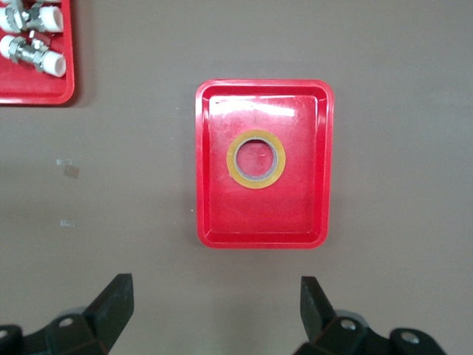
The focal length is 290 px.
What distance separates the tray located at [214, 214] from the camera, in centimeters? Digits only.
59.6
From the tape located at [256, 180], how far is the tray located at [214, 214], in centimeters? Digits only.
11.3
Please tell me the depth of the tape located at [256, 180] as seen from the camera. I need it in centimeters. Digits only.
57.5
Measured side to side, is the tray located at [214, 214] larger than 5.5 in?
Yes
